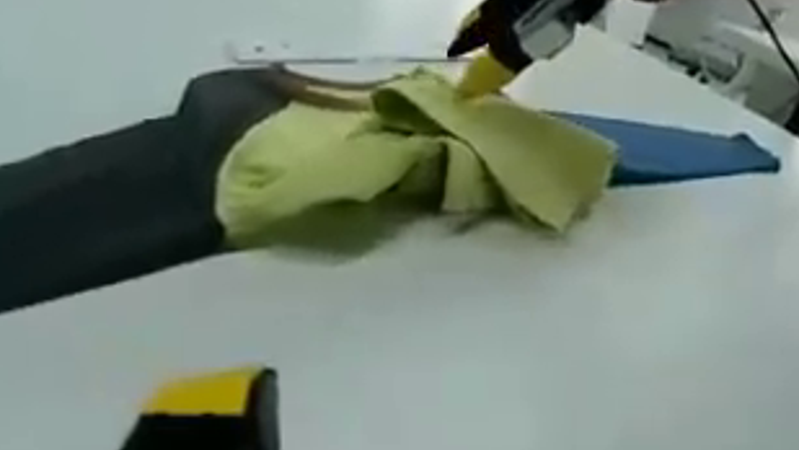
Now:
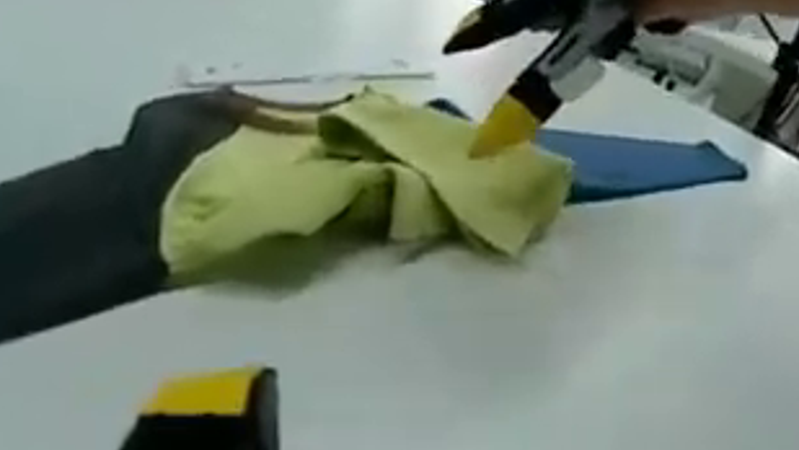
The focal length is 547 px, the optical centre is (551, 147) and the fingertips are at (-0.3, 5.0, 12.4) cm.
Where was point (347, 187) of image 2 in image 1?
[401, 159]
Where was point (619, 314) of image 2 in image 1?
[658, 292]
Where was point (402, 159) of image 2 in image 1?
[454, 133]
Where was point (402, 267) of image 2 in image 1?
[452, 238]
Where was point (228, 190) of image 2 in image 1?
[283, 160]
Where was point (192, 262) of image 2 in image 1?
[249, 225]
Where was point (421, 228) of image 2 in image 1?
[471, 201]
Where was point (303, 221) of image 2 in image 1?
[360, 189]
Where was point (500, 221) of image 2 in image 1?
[547, 197]
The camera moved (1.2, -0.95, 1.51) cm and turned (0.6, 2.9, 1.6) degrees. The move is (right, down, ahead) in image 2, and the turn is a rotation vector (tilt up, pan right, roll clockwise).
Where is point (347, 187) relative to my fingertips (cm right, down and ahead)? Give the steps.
In image 1: (401, 159)
Lens distortion: too large to triangulate
Depth ≈ 29.3 cm
Right of the camera ≈ -11.5 cm
Down from the camera ≈ 2.3 cm
From the fingertips = (right, down, depth) - fingertips = (-11.5, 2.3, 29.3) - (-0.3, 5.0, 12.4) = (-11.2, -2.7, 16.9) cm
Between the fingers? no
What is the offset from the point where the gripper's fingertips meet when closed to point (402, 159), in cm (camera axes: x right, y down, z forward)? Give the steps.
In image 1: (454, 133)
Lens distortion: too large to triangulate
Depth ≈ 32.8 cm
Right of the camera ≈ -9.2 cm
Down from the camera ≈ 0.7 cm
From the fingertips = (right, down, depth) - fingertips = (-9.2, 0.7, 32.8) - (-0.3, 5.0, 12.4) = (-8.9, -4.3, 20.4) cm
Between the fingers? no
